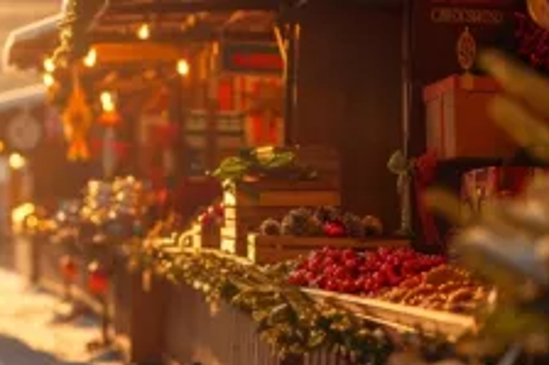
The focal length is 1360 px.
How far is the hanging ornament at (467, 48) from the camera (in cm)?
857.8
